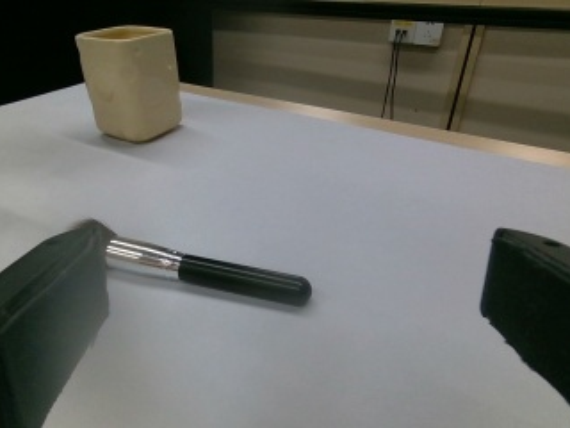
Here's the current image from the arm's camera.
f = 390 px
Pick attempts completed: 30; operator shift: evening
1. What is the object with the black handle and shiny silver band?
It is a brush that looks like a makeup brush.
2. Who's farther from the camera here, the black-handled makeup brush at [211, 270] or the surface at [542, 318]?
That would be the black-handled makeup brush at [211, 270].
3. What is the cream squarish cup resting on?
The white tabletop
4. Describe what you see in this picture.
A brush and a cream squarish cup sit on a white tabletop, with the dark fingers of a gripper at the left and right edges. Behind the table is a beige wall or panel with an outlet and dark cables hanging from it.
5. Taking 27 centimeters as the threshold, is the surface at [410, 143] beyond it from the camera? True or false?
true
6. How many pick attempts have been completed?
30 pick attempts have been completed.
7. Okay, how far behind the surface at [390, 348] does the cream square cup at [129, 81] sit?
by 17.5 centimeters
